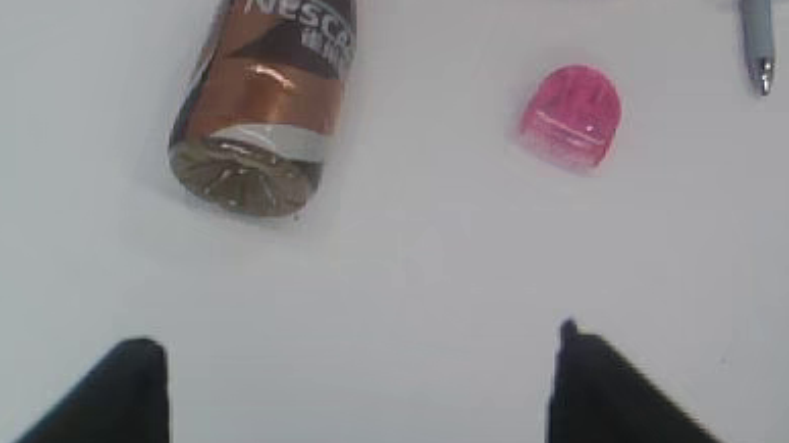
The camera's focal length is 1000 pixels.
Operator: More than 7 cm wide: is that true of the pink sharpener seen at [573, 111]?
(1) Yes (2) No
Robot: 2
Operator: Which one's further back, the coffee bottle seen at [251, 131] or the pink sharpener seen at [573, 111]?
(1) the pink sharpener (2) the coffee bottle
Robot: 1
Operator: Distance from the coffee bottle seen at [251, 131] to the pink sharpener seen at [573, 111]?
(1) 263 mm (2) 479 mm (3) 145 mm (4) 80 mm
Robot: 3
